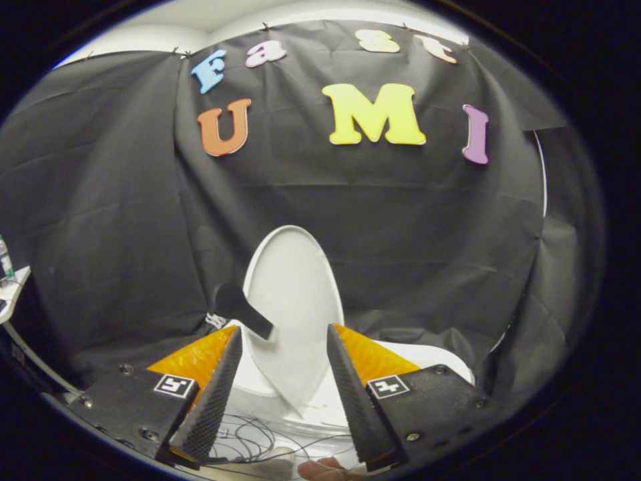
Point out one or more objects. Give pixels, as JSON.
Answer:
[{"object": "raised toilet lid", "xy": [293, 300]}, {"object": "bowl", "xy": [423, 354]}]

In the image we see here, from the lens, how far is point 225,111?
0.792m

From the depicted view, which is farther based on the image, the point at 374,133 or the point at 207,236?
the point at 207,236

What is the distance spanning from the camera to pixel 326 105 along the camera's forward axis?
701 mm

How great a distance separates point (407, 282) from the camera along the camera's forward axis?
0.866 meters

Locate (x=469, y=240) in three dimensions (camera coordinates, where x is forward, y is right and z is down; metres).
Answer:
(0.736, 0.627, -0.005)

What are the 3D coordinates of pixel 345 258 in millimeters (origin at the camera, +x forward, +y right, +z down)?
(899, 106, 88)

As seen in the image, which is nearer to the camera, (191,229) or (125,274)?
(125,274)

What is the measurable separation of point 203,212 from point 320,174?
2.051 feet

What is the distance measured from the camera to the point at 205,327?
36.71 inches

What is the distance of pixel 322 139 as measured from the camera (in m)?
0.765

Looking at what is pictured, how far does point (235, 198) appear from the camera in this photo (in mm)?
929

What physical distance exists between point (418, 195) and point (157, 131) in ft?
4.078

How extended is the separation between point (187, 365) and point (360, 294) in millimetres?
918

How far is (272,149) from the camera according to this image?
0.821 m

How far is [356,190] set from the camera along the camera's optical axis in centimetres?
80.2

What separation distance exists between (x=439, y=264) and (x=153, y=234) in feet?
4.161
